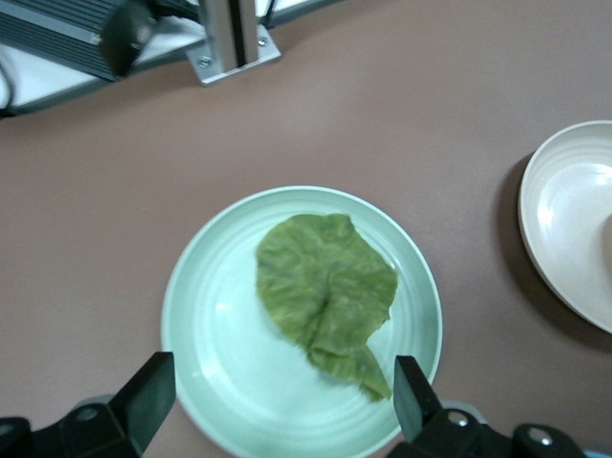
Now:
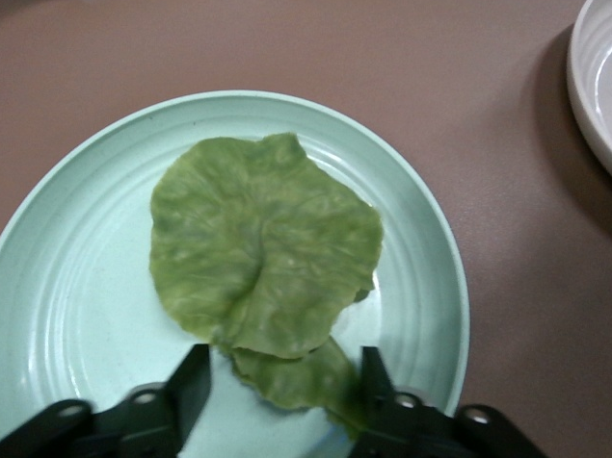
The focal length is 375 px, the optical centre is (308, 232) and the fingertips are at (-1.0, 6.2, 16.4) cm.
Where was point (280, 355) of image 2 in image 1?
[338, 353]
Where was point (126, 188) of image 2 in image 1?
[240, 237]
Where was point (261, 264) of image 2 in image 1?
[327, 299]
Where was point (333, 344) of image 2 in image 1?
[367, 349]
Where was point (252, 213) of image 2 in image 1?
[323, 266]
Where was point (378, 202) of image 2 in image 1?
[395, 265]
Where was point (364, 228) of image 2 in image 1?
[387, 282]
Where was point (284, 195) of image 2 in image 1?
[344, 258]
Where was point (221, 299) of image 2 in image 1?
[304, 318]
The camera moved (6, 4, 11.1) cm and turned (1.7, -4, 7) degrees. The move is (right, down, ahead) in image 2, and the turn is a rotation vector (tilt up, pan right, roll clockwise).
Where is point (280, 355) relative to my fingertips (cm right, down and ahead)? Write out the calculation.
Match in image 1: (338, 353)
Lens distortion: small
Without the rotation = (338, 353) rotated by (-1.7, 4, -7) degrees = (380, 360)
Disparity in x = 380 - 280 = 100 px
Pixels from centre = 380 - 308 = 72 px
Depth = (focal length × move right - pixels from centre × move ahead) / disparity = (375 × 6 - 72 × 11.1) / 100 = (2250 - 799.2) / 100 = 1450.8 / 100 = 14.5 cm
Right of the camera = (x - centre x) × depth / focal length = (280 - 308) × 14.5 / 375 = -1.1 cm
Down from the camera = (y - centre y) × depth / focal length = (355 - 232) × 14.5 / 375 = 4.8 cm
From the fingertips = (right, down, depth) - fingertips = (-1.1, 4.8, 14.5) - (-1.0, 6.2, 16.4) = (-0.1, -1.4, -1.9) cm
Between the fingers? maybe
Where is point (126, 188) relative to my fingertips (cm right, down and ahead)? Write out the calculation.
Match in image 1: (240, 237)
Lens distortion: small
Without the rotation = (240, 237) rotated by (-1.7, 4, -7) degrees = (268, 255)
Disparity in x = 268 - 126 = 142 px
Pixels from centre = 268 - 308 = -40 px
Depth = (focal length × move right - pixels from centre × move ahead) / disparity = (375 × 6 - (-40) × 11.1) / 142 = (2250 - (-444)) / 142 = 2694 / 142 = 19.0 cm
Right of the camera = (x - centre x) × depth / focal length = (126 - 308) × 19.0 / 375 = -9.2 cm
Down from the camera = (y - centre y) × depth / focal length = (188 - 232) × 19.0 / 375 = -2.2 cm
From the fingertips = (right, down, depth) - fingertips = (-9.2, -2.2, 19.0) - (-1.0, 6.2, 16.4) = (-8.2, -8.4, 2.6) cm
Between the fingers? no
